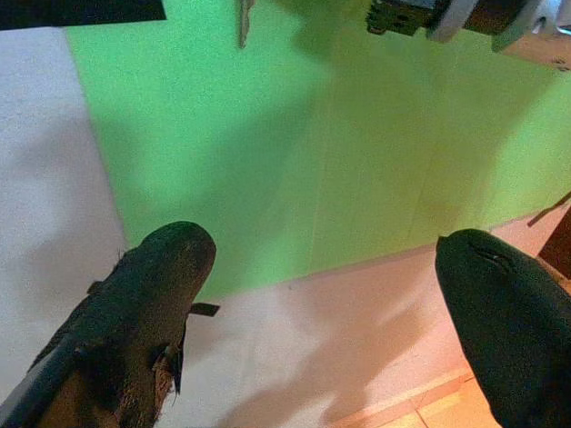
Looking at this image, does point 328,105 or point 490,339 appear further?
point 328,105

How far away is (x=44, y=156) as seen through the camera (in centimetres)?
22.5

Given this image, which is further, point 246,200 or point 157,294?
point 246,200

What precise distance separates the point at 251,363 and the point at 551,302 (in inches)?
17.59

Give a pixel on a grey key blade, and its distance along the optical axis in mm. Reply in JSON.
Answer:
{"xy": [244, 18], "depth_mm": 216}

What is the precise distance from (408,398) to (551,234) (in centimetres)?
45.0

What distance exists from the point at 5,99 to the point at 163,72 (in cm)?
8.5

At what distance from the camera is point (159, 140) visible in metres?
0.25

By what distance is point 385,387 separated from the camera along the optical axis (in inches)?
29.78

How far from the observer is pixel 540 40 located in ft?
0.53

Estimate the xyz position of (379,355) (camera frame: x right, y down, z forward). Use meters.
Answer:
(0.158, 0.239, 0.622)

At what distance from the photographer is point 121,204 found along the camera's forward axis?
0.26 meters

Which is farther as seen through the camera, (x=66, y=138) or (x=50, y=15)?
(x=66, y=138)

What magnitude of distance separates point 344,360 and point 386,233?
267 millimetres

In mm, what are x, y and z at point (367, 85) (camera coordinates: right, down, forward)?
(61, -96, 276)

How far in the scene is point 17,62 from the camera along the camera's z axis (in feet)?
0.63

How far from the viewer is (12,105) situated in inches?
8.01

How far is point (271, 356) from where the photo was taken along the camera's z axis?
476 millimetres
